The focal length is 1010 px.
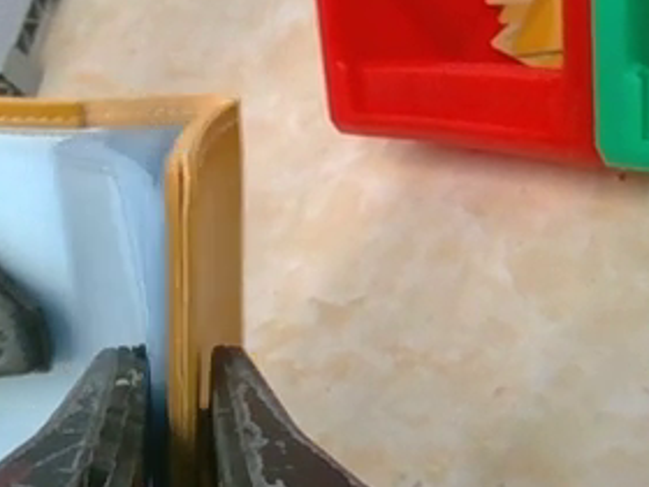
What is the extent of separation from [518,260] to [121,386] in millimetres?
242

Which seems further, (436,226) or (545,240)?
(436,226)

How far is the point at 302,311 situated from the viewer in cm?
39.0

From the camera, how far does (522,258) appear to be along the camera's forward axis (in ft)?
1.131

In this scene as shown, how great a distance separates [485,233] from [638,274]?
61 millimetres

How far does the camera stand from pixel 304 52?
49.7 centimetres

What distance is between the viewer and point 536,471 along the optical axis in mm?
297

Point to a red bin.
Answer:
[448, 63]

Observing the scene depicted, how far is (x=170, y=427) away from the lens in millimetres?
129

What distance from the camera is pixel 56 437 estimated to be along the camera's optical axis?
0.102m

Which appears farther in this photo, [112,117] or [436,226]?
[436,226]

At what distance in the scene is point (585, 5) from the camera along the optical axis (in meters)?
0.297

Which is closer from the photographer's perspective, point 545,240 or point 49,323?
point 49,323

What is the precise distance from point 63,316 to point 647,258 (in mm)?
197

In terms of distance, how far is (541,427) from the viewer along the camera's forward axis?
0.305 metres

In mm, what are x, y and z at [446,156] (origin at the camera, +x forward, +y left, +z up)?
(395, -46, 34)

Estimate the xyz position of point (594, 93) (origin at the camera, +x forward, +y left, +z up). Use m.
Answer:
(0.304, -0.078, 0.044)

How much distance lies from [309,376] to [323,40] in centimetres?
12.6
